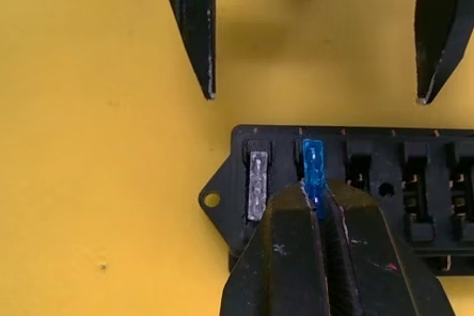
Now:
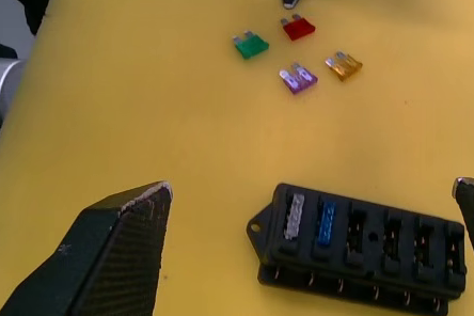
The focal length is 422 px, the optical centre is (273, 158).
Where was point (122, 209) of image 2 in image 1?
on the gripper
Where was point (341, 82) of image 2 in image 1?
out of view
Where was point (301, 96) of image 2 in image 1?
out of view
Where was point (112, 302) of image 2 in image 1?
on the gripper
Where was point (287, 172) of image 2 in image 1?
[279, 107]
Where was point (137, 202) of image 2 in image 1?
on the gripper
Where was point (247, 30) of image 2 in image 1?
out of view
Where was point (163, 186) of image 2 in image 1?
on the gripper
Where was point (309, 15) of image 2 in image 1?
out of view
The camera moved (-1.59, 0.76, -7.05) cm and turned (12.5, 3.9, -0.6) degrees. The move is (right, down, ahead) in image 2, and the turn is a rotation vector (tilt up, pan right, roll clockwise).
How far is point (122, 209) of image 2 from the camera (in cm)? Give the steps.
In image 1: it moves with the camera, so can't triangulate
Depth: about 7.5 cm
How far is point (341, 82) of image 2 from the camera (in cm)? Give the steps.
In image 1: out of view, so can't triangulate
Depth: about 25.6 cm
